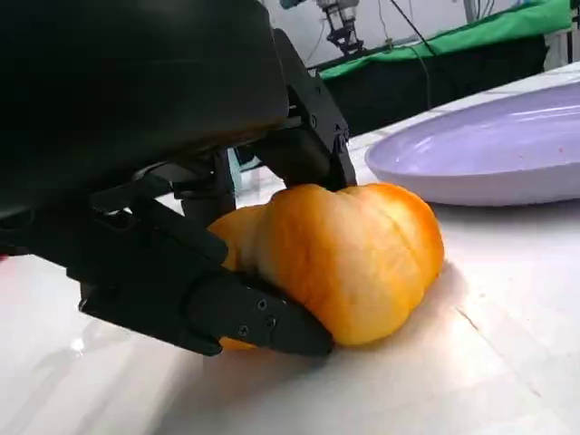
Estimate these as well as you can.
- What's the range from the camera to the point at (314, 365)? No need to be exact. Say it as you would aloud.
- Thirteen centimetres.
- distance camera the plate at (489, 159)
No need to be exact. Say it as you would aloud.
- Twenty-five centimetres.
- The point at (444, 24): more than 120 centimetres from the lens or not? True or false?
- True.
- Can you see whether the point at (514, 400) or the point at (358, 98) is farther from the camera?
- The point at (358, 98).
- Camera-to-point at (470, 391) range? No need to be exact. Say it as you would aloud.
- Ten centimetres.
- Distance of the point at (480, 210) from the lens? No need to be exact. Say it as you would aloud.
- Twenty centimetres.
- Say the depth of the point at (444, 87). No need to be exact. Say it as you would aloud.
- Eighty-one centimetres.
